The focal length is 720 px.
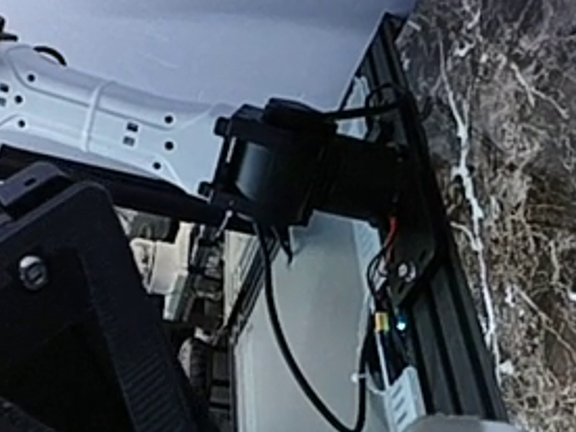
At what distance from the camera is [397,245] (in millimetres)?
531

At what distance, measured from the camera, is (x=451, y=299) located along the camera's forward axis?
17.93 inches

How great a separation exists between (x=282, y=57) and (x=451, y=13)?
221 millimetres

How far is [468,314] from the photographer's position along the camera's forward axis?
0.434m

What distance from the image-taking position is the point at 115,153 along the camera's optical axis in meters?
0.495

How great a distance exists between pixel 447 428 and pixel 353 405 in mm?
520

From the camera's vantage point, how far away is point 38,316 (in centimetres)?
15.0

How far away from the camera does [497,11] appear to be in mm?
471

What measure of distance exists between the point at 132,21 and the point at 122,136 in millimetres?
238

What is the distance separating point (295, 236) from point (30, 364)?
2.249 ft

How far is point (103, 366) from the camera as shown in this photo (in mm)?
143

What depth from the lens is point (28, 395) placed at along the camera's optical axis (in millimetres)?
145

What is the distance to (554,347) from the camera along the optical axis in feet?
1.131

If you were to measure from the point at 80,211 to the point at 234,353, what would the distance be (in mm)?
877

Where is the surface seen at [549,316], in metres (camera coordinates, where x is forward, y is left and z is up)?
(0.352, -0.135, -0.053)

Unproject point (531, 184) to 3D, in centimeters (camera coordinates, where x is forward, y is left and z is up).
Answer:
(39.3, -13.9, 1.8)

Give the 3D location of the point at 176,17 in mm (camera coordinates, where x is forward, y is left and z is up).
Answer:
(680, 113, 191)

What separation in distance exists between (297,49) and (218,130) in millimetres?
255
